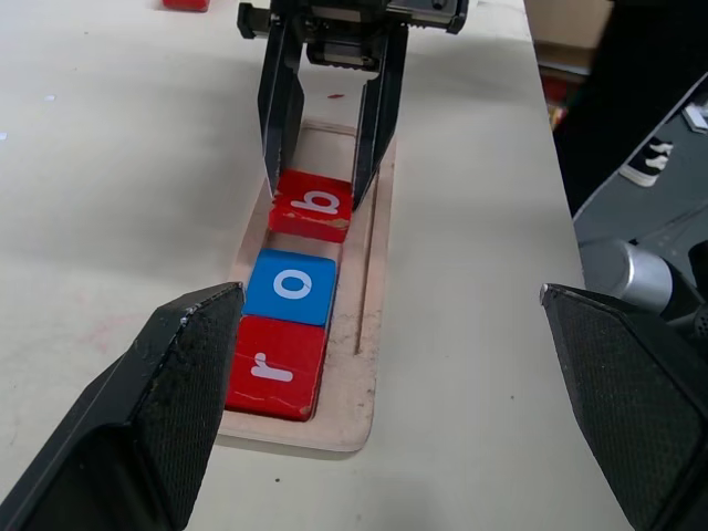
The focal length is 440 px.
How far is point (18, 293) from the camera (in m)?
0.16
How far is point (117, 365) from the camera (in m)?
0.06
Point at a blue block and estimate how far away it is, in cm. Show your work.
Pixel: (291, 284)
Edge pixels: (250, 280), (333, 293)
Size in the image = √((333 - 250)² + (293 - 280)²) = 84 px
True size ≈ 3.2 cm
Distance from the camera = focal length × true size / size in the image = 440 × 3.2 / 84 = 16.8 cm
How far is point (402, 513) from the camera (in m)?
0.13
